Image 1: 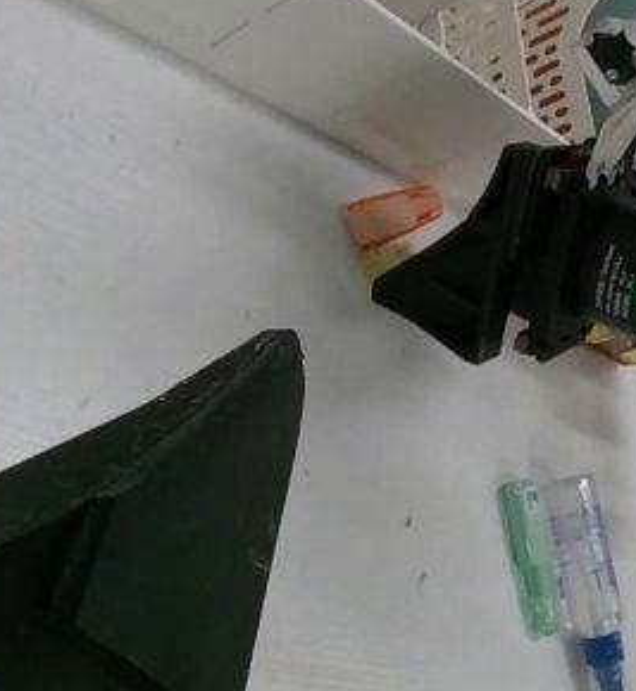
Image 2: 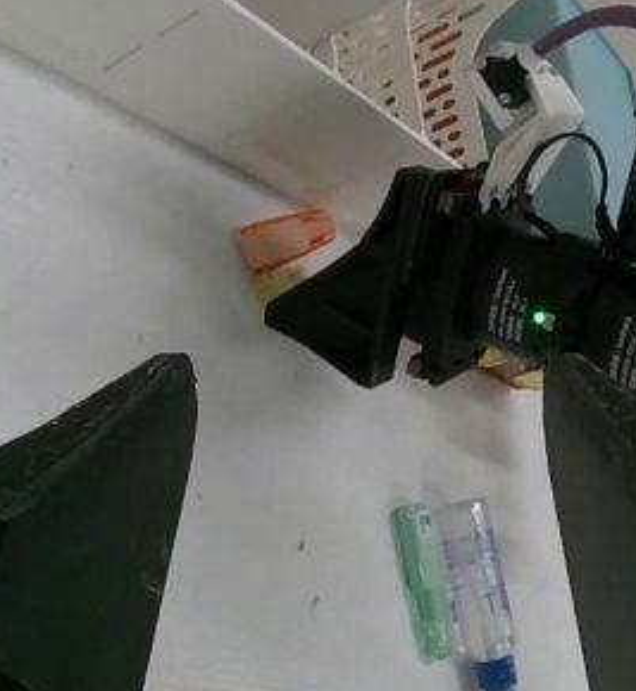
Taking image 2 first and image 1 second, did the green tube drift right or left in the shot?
right

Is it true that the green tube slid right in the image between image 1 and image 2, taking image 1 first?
no

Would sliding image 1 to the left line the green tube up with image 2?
yes

